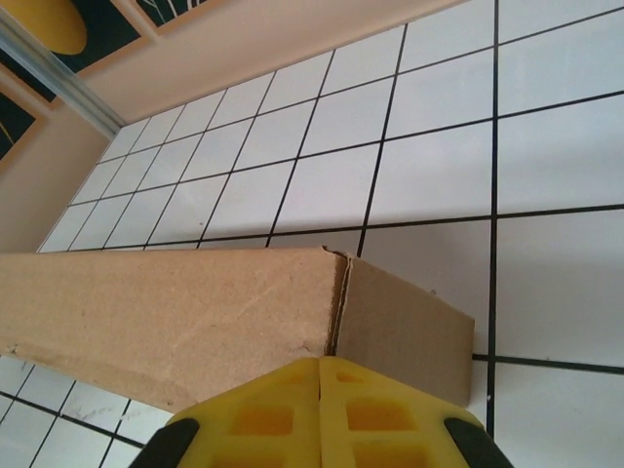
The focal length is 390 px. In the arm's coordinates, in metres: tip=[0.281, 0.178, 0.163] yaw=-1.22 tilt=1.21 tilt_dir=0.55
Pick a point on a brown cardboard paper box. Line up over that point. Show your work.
Brown cardboard paper box: at (166, 329)
Spot straight below the gripper: below the image
Gap right in the image ≈ -0.058 m
Gap up in the image ≈ 0.028 m
Image right, in the arm's axes = (cos(yaw), sin(yaw)) = (cos(-1.22), sin(-1.22)) = (0.344, -0.939)
Image up, in the arm's axes = (-sin(yaw), cos(yaw)) = (0.939, 0.344)
Move = gap right · image right + gap up · image up = -0.058 · (0.344, -0.939) + 0.028 · (0.939, 0.344) = (0.006, 0.064) m
New position = tip + move = (0.281, 0.178) + (0.006, 0.064) = (0.287, 0.242) m
Distance to move = √(0.006² + 0.064²) = 0.064 m
Lined up to begin with (within 0.02 m)? 0.064 ≥ 0.02, so no
